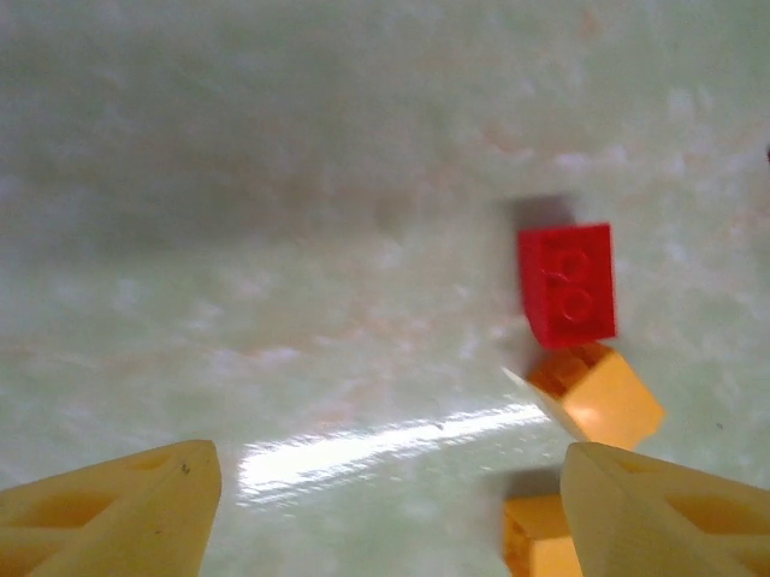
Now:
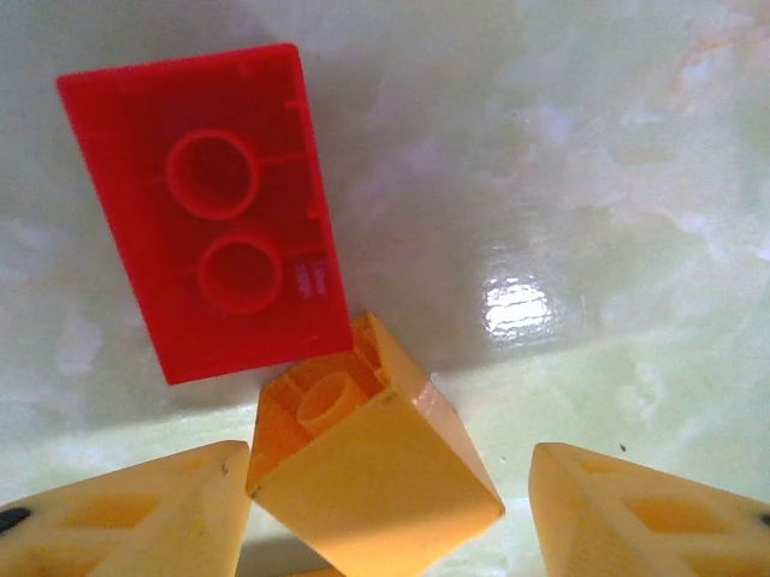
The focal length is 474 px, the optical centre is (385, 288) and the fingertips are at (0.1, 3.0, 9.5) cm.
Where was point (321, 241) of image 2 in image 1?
[609, 298]
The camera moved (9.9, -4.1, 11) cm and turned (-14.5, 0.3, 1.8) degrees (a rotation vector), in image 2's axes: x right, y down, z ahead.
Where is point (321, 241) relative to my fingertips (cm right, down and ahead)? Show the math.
In image 1: (609, 298)
Lens distortion: small
With the camera's turn undone = (609, 298) rotated by (14.5, -0.3, -1.8) degrees = (611, 169)
Disparity in x = 611 - 321 = 290 px
Pixels from centre = 611 - 385 = 226 px
Depth = (focal length × move right - pixels from centre × move ahead) / disparity = (474 × 9.9 - 226 × 11) / 290 = (4692.6 - 2486) / 290 = 2206.6 / 290 = 7.6 cm
Right of the camera = (x - centre x) × depth / focal length = (321 - 385) × 7.6 / 474 = -1.0 cm
Down from the camera = (y - centre y) × depth / focal length = (241 - 288) × 7.6 / 474 = -0.8 cm
From the fingertips = (right, down, depth) - fingertips = (-1.0, -0.8, 7.6) - (0.1, 3.0, 9.5) = (-1.1, -3.8, -1.9) cm
If I closed now, would that point be between the fingertips? no
